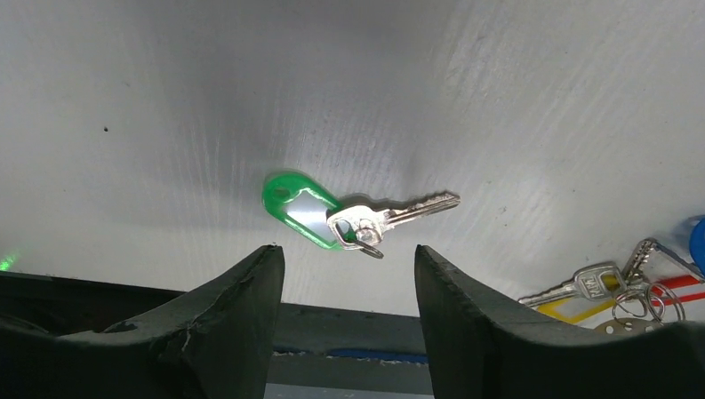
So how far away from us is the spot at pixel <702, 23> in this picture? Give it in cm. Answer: 10 cm.
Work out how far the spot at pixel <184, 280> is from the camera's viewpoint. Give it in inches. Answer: 8 in.
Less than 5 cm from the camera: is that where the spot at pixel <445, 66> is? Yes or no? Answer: No.
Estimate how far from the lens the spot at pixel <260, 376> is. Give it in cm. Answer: 11 cm.
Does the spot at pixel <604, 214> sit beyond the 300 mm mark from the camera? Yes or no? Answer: No.
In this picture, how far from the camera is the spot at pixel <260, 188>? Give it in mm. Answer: 147 mm.
